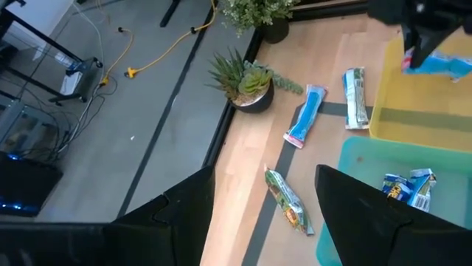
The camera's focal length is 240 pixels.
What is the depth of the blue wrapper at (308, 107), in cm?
47.6
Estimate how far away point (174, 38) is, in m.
2.65
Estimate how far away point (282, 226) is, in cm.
41.0
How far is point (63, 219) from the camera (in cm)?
217.3
